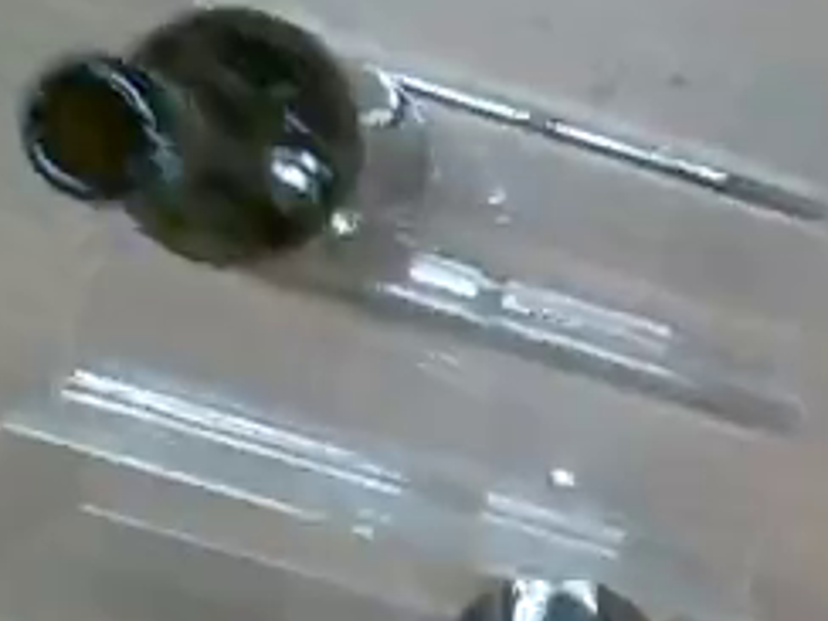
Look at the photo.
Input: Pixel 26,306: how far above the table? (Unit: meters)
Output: 0.000 m
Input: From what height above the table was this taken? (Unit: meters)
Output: 0.604 m
